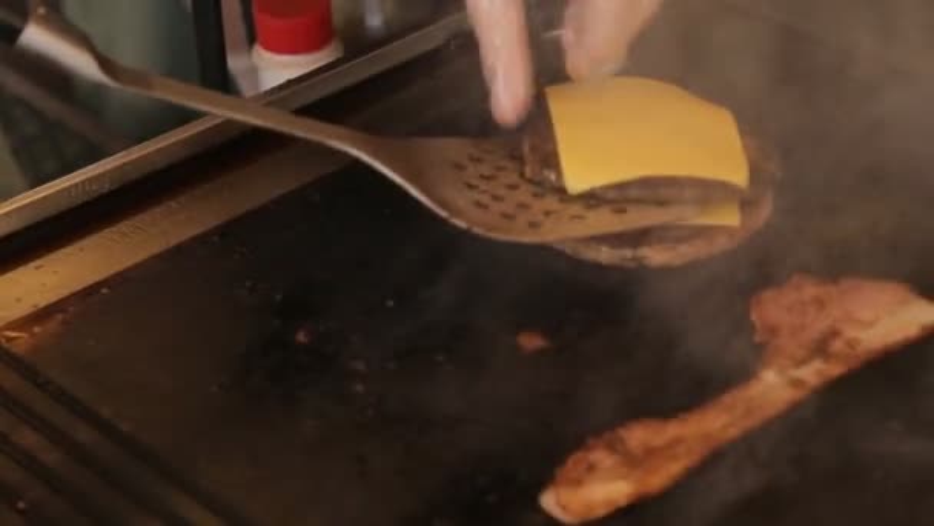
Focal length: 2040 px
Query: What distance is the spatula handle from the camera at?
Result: about 82.5cm
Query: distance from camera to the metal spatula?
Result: about 87.6cm
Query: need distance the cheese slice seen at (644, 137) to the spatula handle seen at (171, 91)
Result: about 20.4cm
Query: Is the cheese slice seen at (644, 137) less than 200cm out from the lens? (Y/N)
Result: Y
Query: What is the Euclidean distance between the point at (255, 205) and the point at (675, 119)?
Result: about 18.7cm
